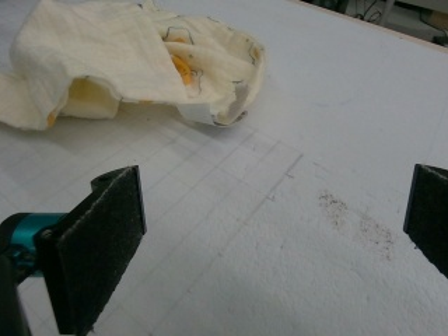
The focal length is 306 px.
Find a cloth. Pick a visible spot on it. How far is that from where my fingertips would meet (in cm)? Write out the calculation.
Where the fingertips would meet: pixel (266, 185), depth ≈ 11.2 cm
Cloth: pixel (119, 59), depth ≈ 22.2 cm
Forward = object depth − fingertip depth = 22.2 − 11.2 = 11.0 cm
Right of the fingertips ≈ -9.8 cm
Down from the fingertips ≈ -8.6 cm
Total distance = √(forward² + right² + down²) = √(11.0² + (-9.8)² + (-8.6)²) = 17.1 cm
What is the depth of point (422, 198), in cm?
8.9
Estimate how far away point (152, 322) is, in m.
0.134
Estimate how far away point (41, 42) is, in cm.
20.6
